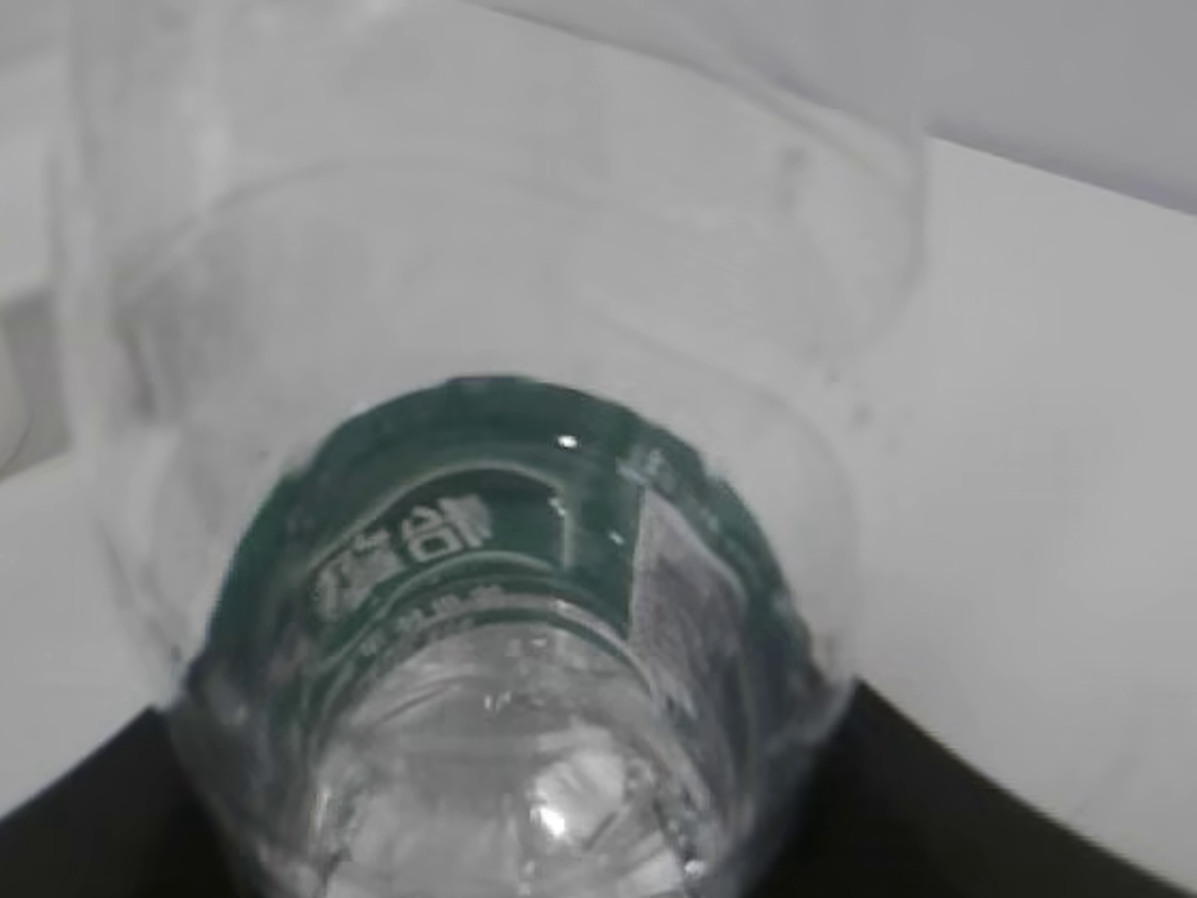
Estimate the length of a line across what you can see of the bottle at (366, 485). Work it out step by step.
True size ≈ 17.3 cm
Endpoints: (90, 485), (851, 485)
Apparent size = 851 - 90 = 761 px
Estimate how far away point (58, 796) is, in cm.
7.9
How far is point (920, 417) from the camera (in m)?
0.248
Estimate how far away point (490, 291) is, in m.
0.297
